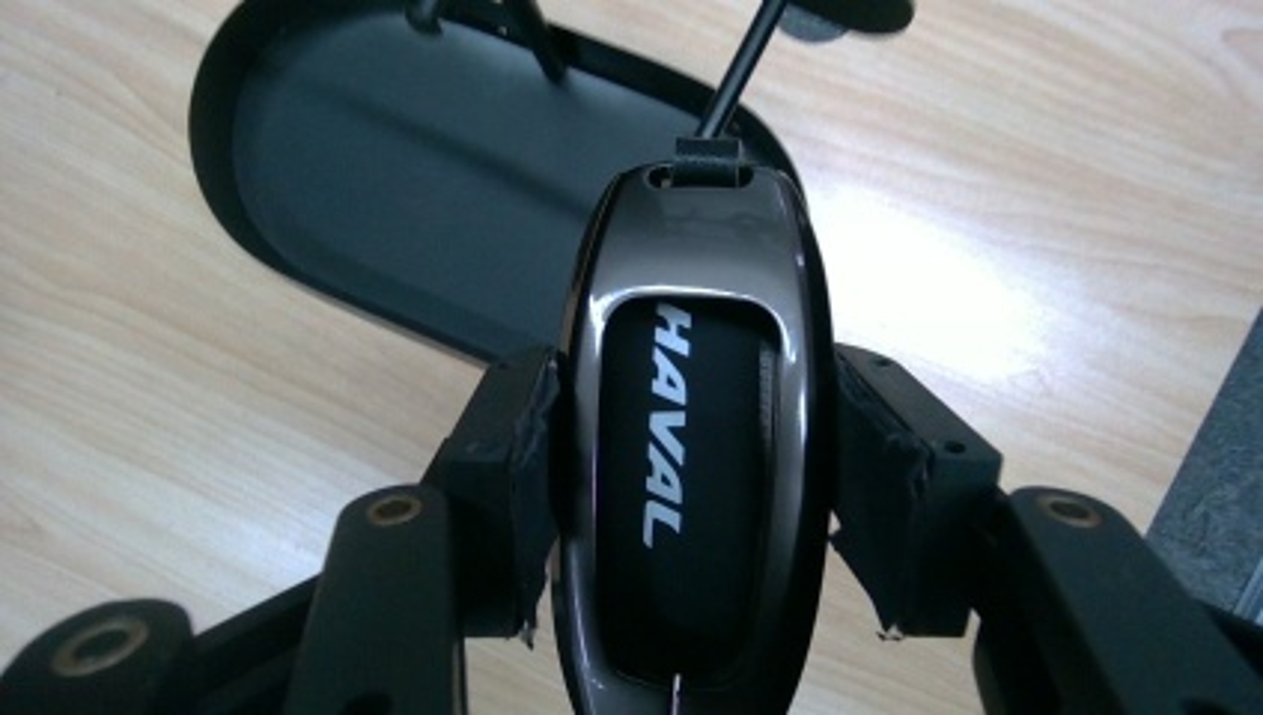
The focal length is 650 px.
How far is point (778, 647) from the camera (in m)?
0.08
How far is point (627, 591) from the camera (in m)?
0.08
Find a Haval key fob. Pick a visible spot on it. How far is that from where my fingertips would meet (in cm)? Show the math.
Where the fingertips would meet: at (681, 394), depth ≈ 11.2 cm
Haval key fob: at (698, 335), depth ≈ 8.3 cm
Forward = object depth − fingertip depth = 8.3 − 11.2 = -2.9 cm
Right of the fingertips ≈ 0.0 cm
Down from the fingertips ≈ -0.9 cm
Total distance = √(forward² + right² + down²) = √((-2.9)² + 0.0² + (-0.9)²) = 3.0 cm
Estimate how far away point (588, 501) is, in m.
0.09
